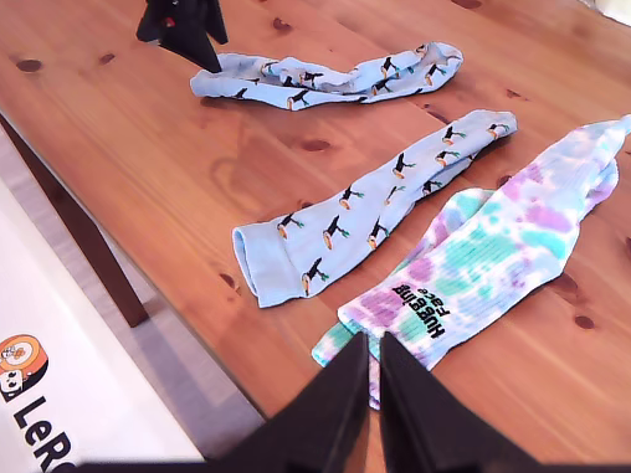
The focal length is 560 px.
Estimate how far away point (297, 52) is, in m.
0.654
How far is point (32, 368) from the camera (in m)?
0.382
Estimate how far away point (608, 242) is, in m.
0.478
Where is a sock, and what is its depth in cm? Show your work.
Location: (291, 85)
Endpoints: (190, 85), (456, 71)
Apparent size = sqrt((456 - 190)**2 + (85 - 71)**2) = 266 px
True size ~ 27.9 cm
Depth = focal length * true size / apparent size = 560 * 27.9 / 266 = 58.7 cm
